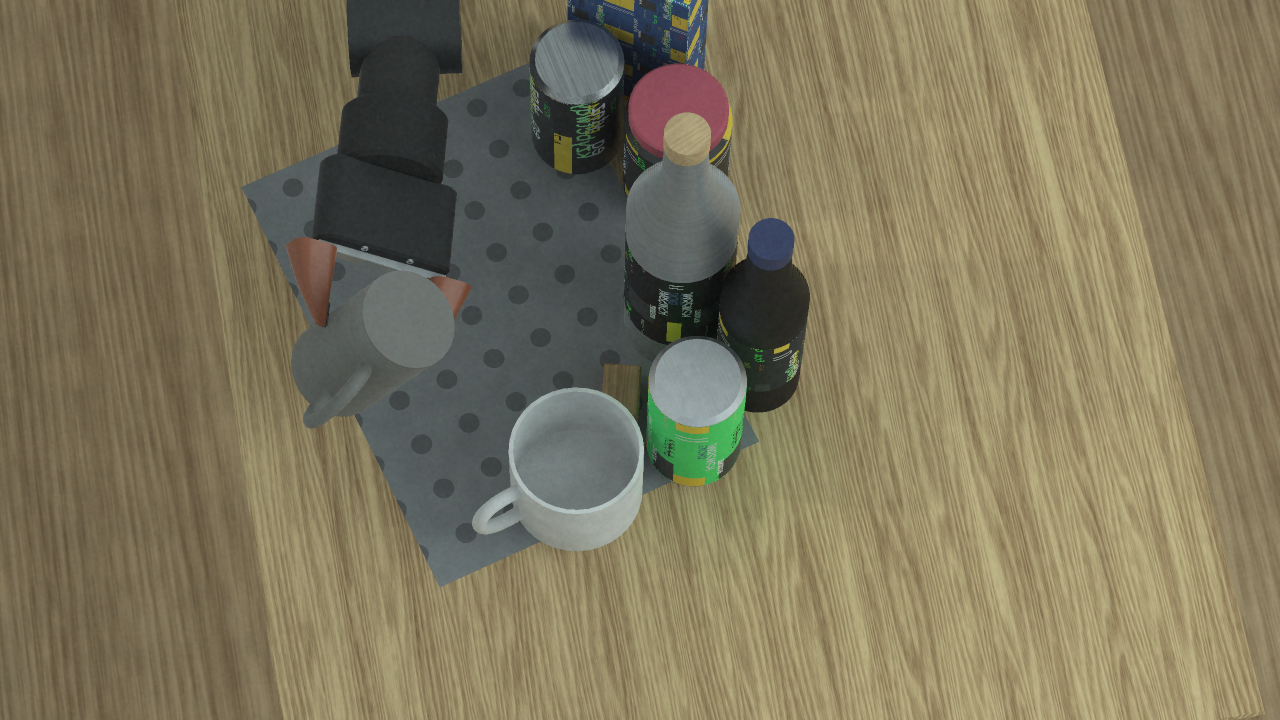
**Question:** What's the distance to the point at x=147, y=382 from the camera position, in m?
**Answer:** Its depth is about 3.57 m.

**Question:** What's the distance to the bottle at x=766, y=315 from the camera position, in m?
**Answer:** Its depth is about 2.51 m.

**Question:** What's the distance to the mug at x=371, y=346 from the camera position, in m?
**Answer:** Its depth is about 2.48 m.

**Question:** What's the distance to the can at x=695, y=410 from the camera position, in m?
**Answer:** Its depth is about 2.53 m.

